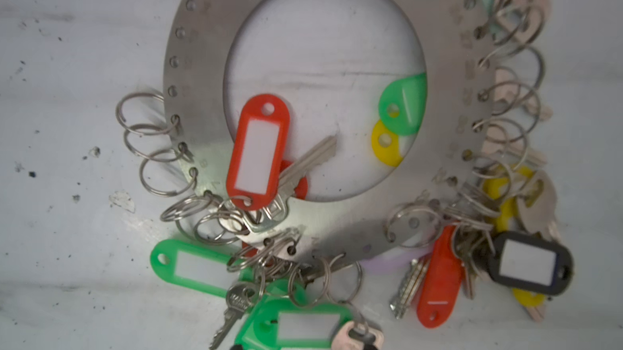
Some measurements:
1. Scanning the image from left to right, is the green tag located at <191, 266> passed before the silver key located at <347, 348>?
yes
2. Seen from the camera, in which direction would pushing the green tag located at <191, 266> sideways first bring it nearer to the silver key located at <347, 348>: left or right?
right
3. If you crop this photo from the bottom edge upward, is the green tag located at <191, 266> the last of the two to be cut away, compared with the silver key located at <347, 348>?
yes
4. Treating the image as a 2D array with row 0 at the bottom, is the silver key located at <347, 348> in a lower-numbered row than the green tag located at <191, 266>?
yes
